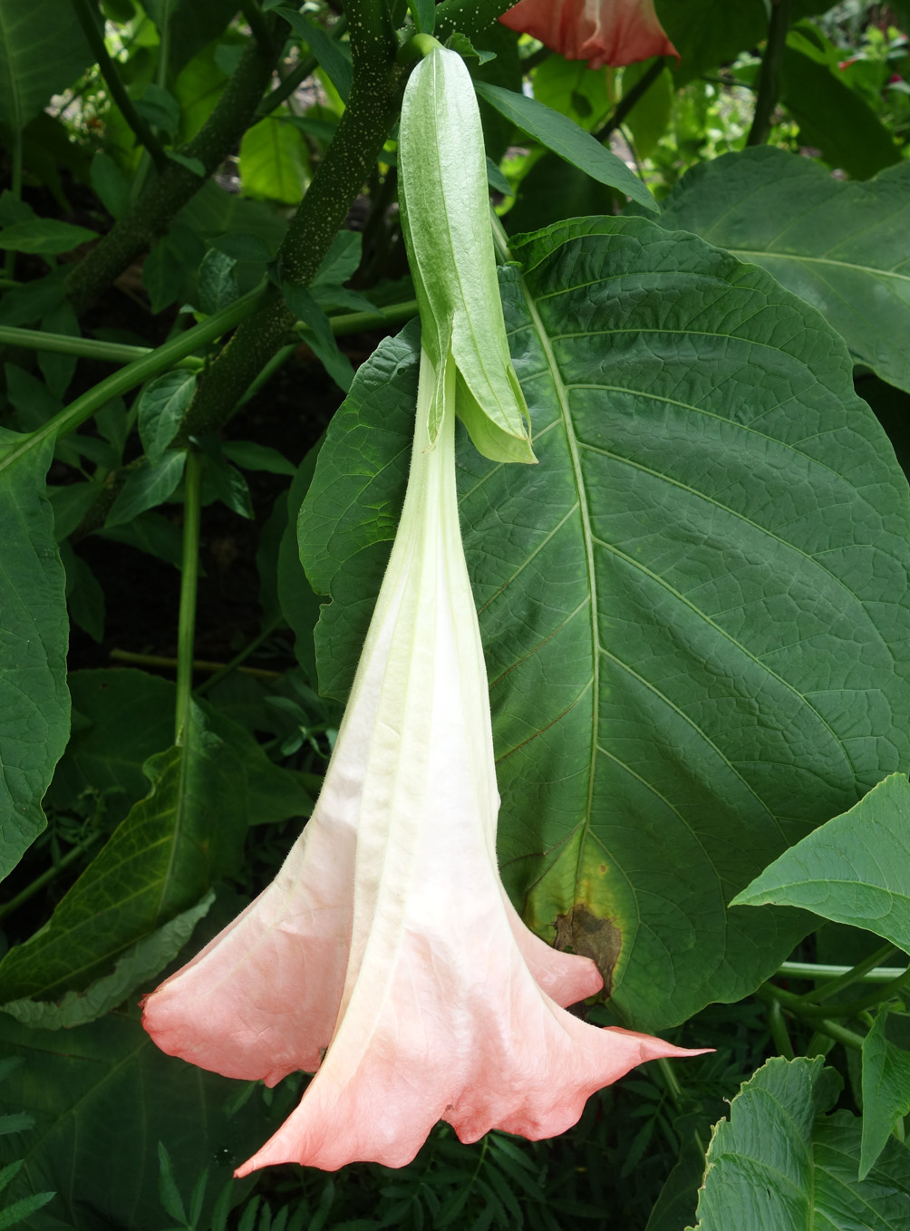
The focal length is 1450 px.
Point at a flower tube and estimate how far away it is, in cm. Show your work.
Location: (401, 880)
Opposite edges: (384, 1156), (445, 53)
Size in pixels = sqrt((445 - 384)**2 + (1156 - 53)**2) = 1105 px
Real size ~ 26.7 cm
Depth = focal length * real size / size in pixels = 1450 * 26.7 / 1105 = 35.0 cm
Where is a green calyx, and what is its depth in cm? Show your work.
Location: (457, 256)
Opposite edges: (420, 34), (494, 460)
Size in pixels = sqrt((494 - 420)**2 + (460 - 34)**2) = 432 px
Real size ~ 10.6 cm
Depth = focal length * real size / size in pixels = 1450 * 10.6 / 432 = 35.6 cm
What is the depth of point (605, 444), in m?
0.42
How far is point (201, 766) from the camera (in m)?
0.52
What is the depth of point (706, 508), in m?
0.41
